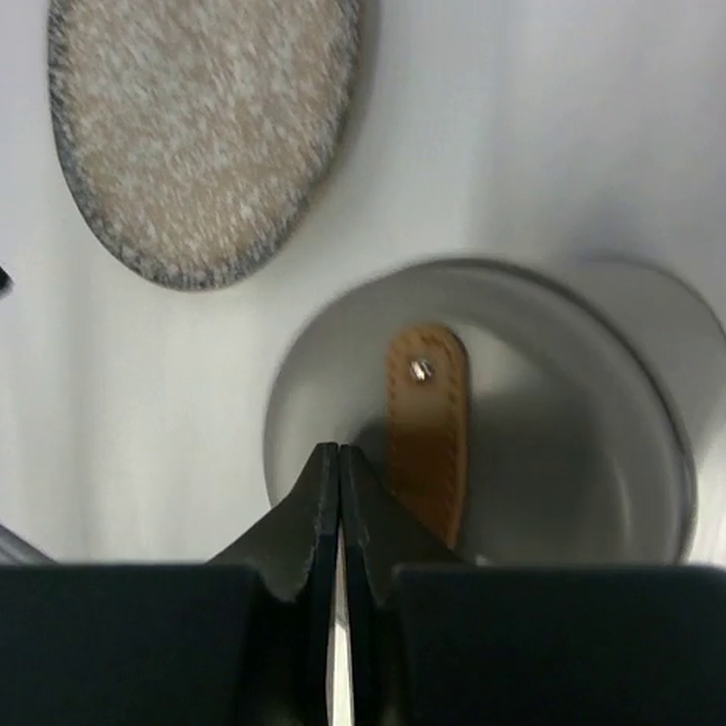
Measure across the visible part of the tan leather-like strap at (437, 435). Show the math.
Physical span ≈ 1.8 cm
Edge pixels: (388, 435), (467, 435)
Span in the image = 467 - 388 = 79 px
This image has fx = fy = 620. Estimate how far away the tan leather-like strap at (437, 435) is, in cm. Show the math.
Distance = focal length × physical span / span in the image = 620 × 1.8 / 79 = 14.1 cm
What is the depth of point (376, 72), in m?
0.312
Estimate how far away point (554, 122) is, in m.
0.267
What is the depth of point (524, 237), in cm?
28.4
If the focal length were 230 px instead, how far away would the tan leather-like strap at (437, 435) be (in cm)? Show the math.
Distance = focal length × physical span / span in the image = 230 × 1.8 / 79 = 5.2 cm
